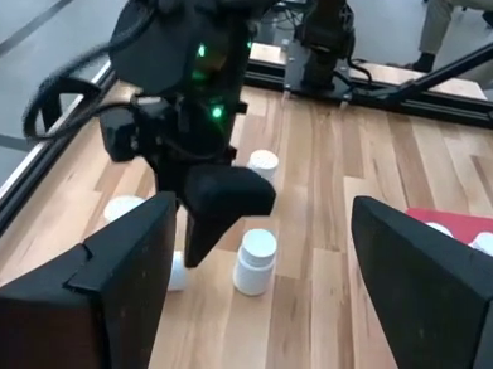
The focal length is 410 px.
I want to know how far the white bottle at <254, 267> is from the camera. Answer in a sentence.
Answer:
The depth at the white bottle at <254, 267> is 41.7 cm.
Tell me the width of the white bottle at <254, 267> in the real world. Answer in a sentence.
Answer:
The width across the white bottle at <254, 267> works out to 3.8 cm.
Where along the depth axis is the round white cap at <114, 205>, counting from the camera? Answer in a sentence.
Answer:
From where the picture was taken, the round white cap at <114, 205> is about 44.1 cm away.
